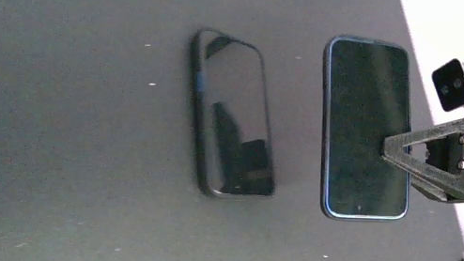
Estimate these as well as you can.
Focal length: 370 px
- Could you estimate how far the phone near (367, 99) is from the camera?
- 29.9 centimetres
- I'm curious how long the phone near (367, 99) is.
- 14.7 centimetres
